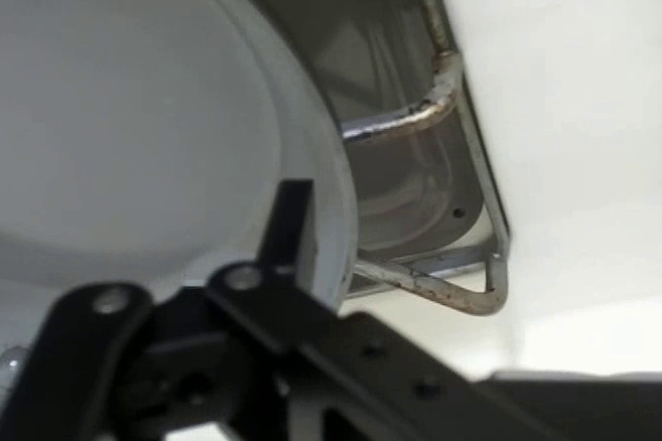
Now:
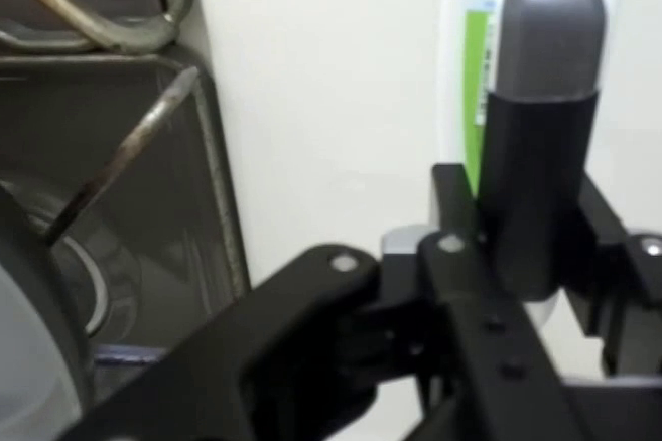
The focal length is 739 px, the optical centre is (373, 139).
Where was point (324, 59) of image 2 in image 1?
out of view
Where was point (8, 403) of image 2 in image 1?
[218, 223]
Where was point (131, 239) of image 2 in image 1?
[294, 15]
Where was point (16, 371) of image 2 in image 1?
[219, 182]
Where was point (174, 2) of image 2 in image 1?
out of view
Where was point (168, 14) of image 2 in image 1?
out of view
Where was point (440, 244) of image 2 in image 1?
on the gripper
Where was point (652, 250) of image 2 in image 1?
on the gripper
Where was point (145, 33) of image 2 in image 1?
out of view
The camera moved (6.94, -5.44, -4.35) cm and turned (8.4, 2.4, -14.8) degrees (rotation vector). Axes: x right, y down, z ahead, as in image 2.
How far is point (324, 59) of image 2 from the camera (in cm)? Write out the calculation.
In image 1: out of view, so can't triangulate
Estimated depth ≈ 24.4 cm
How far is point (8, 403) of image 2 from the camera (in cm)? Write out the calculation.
In image 1: (218, 223)
Lens distortion: small
Without the rotation = (218, 223) rotated by (-8.4, -2.4, 14.8) degrees = (150, 287)
Parallax in x = 150 − 8 = 142 px
Pixels from centre = 150 − 373 = -223 px
Depth = (focal length × move right − pixels from centre × move ahead) ÷ parallax = (739 × 6.94 − (-223) × (-4.35)) ÷ 142 = (5128.66 − 970.05) ÷ 142 = 4158.61 ÷ 142 = 29.3 cm
